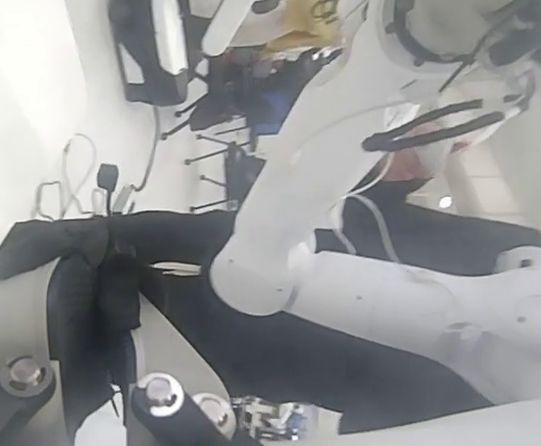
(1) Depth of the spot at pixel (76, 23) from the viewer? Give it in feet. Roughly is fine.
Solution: 7 ft
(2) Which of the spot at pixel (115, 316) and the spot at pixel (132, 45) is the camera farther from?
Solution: the spot at pixel (132, 45)
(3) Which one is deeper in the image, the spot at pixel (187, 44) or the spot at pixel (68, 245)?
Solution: the spot at pixel (187, 44)
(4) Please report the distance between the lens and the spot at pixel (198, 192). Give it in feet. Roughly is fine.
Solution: 14 ft
